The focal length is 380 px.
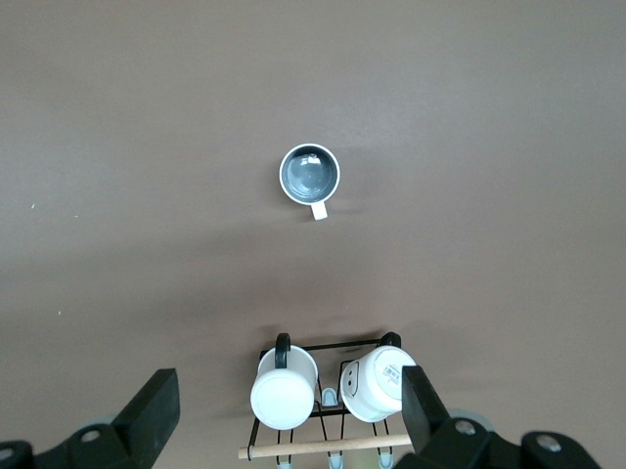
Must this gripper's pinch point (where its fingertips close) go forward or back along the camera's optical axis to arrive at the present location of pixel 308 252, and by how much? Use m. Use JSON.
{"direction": "forward", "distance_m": 0.464}

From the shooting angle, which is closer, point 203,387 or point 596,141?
point 596,141

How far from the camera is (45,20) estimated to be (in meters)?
0.56

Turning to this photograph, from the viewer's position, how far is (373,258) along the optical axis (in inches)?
24.76

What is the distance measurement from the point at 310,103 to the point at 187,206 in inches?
10.14

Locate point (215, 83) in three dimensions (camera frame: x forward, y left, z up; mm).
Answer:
(579, 153, 235)

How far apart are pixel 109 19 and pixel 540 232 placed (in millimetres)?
754

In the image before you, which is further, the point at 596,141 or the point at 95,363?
the point at 95,363

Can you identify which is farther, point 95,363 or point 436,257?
point 95,363

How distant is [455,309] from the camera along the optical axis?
0.64 m

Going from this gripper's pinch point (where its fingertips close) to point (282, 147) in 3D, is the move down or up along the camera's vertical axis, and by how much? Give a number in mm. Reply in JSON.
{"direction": "up", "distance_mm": 200}

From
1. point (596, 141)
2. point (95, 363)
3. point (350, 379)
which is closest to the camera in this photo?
point (350, 379)

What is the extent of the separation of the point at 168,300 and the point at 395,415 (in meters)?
0.45

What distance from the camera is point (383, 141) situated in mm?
594

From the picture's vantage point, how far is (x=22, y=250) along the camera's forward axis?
63.1 centimetres

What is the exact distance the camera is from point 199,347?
0.66 m

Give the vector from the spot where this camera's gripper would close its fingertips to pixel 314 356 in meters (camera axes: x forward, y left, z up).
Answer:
(0.499, -0.009, -0.151)

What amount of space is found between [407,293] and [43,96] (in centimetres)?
66.3

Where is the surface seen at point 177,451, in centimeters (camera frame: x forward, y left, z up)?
(70.2, 25.8, -40.5)

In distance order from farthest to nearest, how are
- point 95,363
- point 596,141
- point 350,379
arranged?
point 95,363 → point 596,141 → point 350,379

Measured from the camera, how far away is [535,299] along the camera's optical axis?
640 millimetres

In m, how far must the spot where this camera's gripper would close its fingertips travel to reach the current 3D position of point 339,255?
0.47

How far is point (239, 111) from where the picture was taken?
58.7 cm

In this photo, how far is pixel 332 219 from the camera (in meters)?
0.62

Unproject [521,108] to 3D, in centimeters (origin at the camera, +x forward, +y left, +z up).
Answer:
(58.2, -32.0, 19.7)

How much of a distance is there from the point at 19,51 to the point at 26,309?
0.42 m

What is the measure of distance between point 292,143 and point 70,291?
0.46 metres
